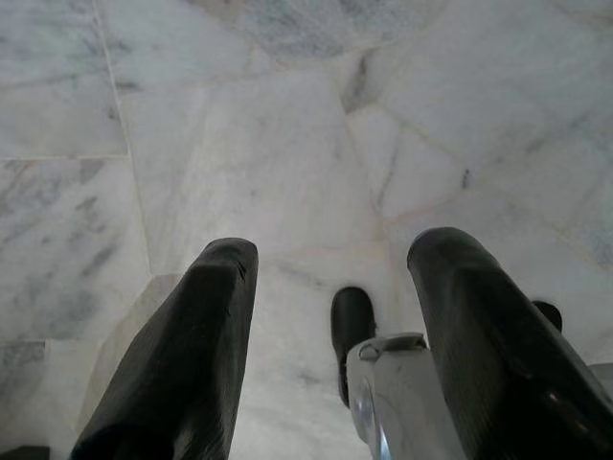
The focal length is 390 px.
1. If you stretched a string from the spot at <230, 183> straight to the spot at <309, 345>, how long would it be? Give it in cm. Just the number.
30.0
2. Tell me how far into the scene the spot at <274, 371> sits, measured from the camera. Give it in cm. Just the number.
63.7
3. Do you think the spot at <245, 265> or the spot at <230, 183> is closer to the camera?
spot at <245, 265>
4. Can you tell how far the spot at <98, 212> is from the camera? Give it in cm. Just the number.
67.0
